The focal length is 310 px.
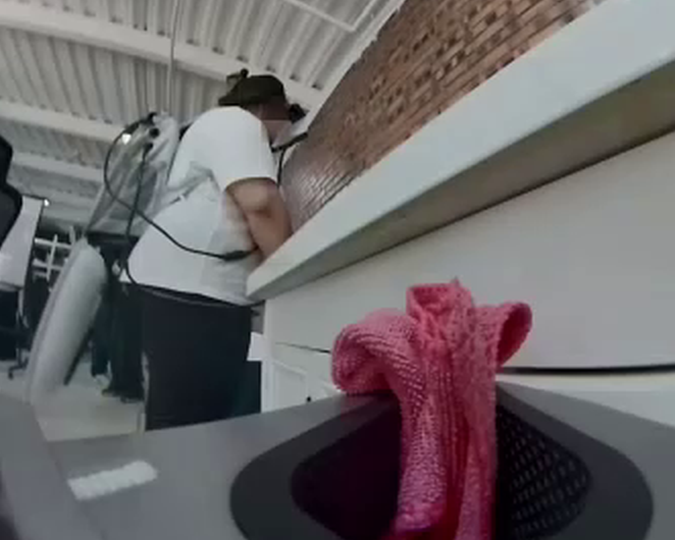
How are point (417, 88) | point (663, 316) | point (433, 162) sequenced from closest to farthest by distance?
point (663, 316) → point (433, 162) → point (417, 88)

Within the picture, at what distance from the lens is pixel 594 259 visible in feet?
0.327

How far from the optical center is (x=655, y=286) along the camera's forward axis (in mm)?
74

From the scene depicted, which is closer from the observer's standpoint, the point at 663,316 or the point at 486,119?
the point at 663,316

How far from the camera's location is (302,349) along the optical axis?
0.469 metres

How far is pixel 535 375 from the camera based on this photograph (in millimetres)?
124

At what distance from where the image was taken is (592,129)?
0.084 meters

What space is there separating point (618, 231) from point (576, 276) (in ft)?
0.093

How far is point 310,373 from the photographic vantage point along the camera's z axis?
0.426 metres

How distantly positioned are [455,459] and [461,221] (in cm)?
14.4

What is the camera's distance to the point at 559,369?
11.3 cm

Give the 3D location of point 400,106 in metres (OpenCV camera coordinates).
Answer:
(0.233, -0.694, 1.191)

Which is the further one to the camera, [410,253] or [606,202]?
[410,253]

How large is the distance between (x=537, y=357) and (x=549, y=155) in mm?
98

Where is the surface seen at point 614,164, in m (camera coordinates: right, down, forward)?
(0.116, -0.046, 0.091)

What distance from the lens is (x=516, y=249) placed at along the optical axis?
0.142 meters

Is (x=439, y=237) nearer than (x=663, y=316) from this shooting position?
No

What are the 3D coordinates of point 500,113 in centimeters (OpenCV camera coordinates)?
(6.8, -7.0, 11.1)

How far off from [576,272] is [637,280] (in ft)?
0.094

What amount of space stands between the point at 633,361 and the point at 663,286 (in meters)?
0.033

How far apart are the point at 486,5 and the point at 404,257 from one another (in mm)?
1120

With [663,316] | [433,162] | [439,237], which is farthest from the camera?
[439,237]

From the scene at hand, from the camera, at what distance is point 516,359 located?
136mm
